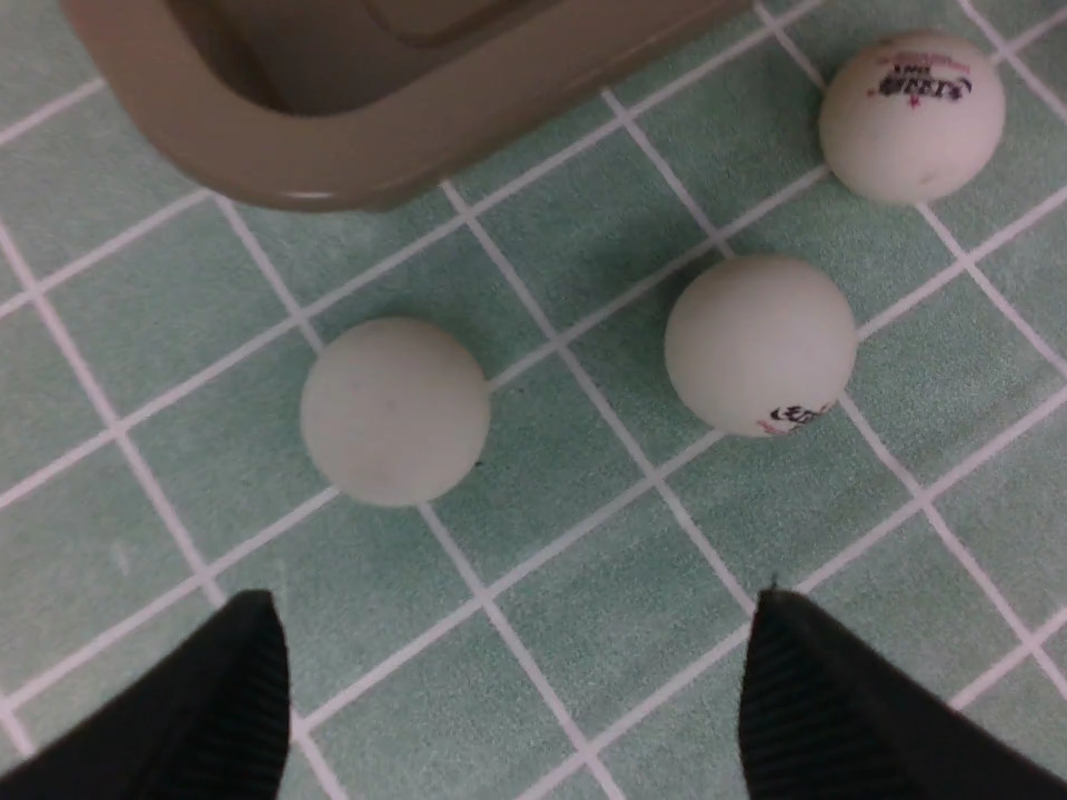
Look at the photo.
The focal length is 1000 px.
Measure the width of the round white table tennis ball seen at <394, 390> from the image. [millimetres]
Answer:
39 mm.
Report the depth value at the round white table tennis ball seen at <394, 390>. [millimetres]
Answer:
197 mm.
